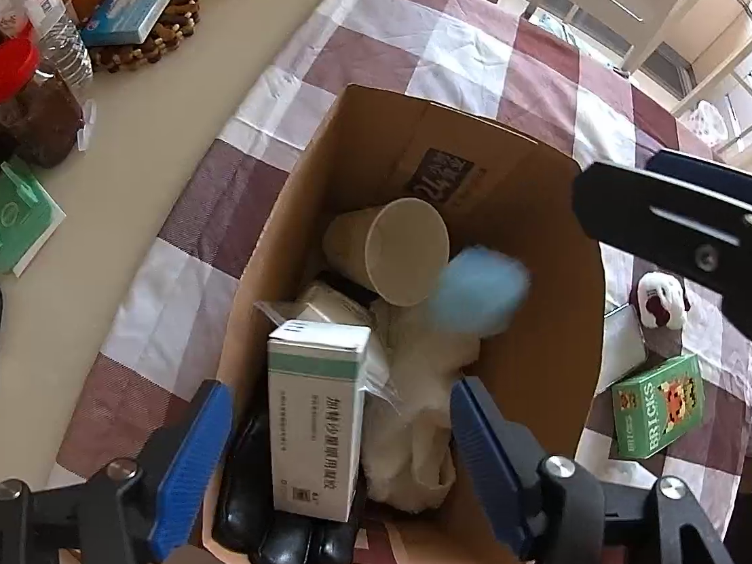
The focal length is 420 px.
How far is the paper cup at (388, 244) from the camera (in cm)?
26.9
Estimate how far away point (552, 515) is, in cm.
6.5
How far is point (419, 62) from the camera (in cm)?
42.3
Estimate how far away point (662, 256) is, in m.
0.07
